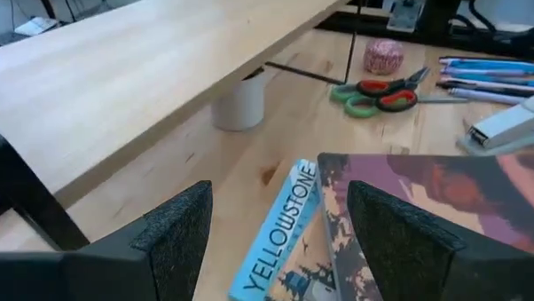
- right of the claw: the stapler at (506,132)?
- yep
- How much left-right adjustment before the fingers are lined up with the book at (476,190)? A rough figure will do. Use a full sentence.
- To line the gripper up with the book at (476,190), it needs to move 0.19 m right.
- What distance is the book at (476,190) from the camera at? A rough figure will do. Use a full sentence.
- The picture puts the book at (476,190) at a depth of 0.25 m.
